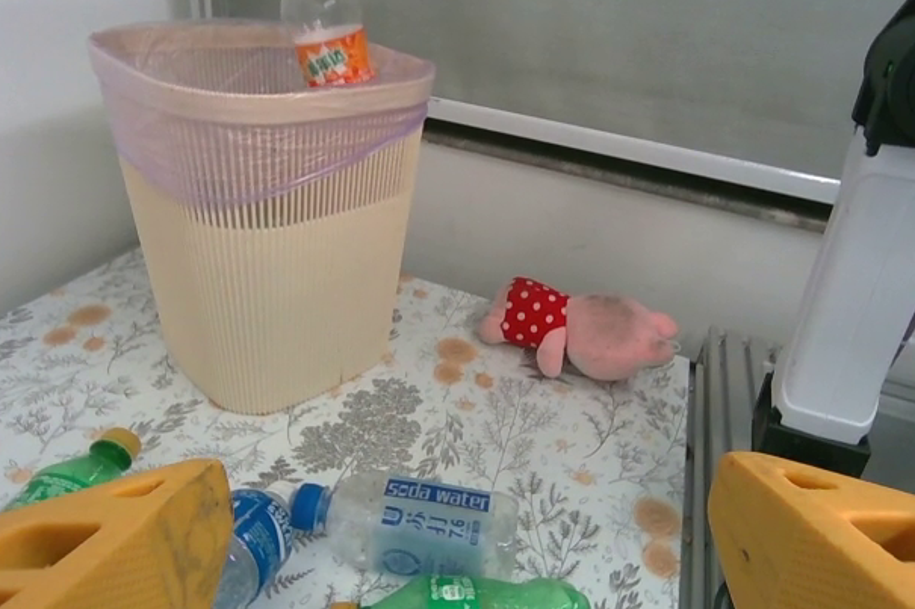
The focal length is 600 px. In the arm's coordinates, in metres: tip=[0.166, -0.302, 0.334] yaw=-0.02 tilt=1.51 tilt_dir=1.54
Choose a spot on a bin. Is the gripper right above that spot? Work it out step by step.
Bin: at (269, 281)
Where the gripper would land: below the picture
Error right in the picture ≈ -0.137 m
Error up in the picture ≈ 0.340 m
Picture right, in the arm's axes = (cos(yaw), sin(yaw)) = (cos(-0.02), sin(-0.02)) = (1.000, -0.020)
Picture up, in the arm's axes = (-sin(yaw), cos(yaw)) = (0.020, 1.000)
Move = error right × picture right + error up × picture up = -0.137 × (1.000, -0.020) + 0.340 × (0.020, 1.000) = (-0.130, 0.343) m
New position = tip + move = (0.166, -0.302) + (-0.130, 0.343) = (0.036, 0.041) m
Distance to move = √((-0.130)² + 0.343²) = 0.367 m
Lined up (within 0.02 m)? 0.367 ≥ 0.02, so no
